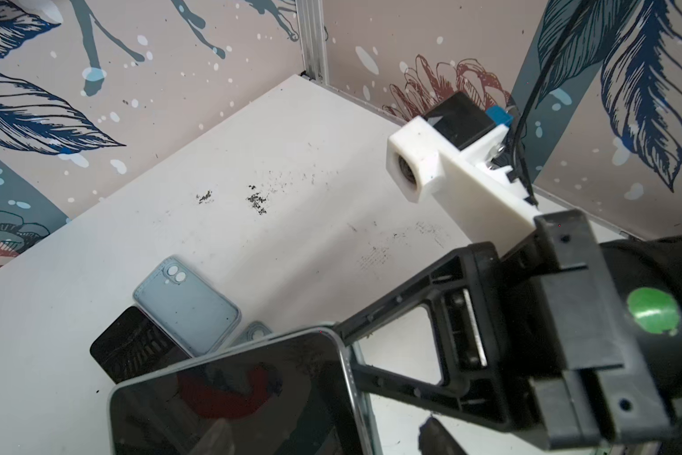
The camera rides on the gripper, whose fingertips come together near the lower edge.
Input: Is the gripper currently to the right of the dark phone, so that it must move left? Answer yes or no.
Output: yes
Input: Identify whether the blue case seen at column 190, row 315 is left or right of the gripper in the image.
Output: left
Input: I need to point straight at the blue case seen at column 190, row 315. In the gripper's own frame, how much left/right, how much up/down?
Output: 0.172 meters left, then 0.146 meters down
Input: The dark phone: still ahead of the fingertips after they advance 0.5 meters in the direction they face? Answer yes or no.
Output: no
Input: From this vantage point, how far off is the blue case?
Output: 0.390 meters
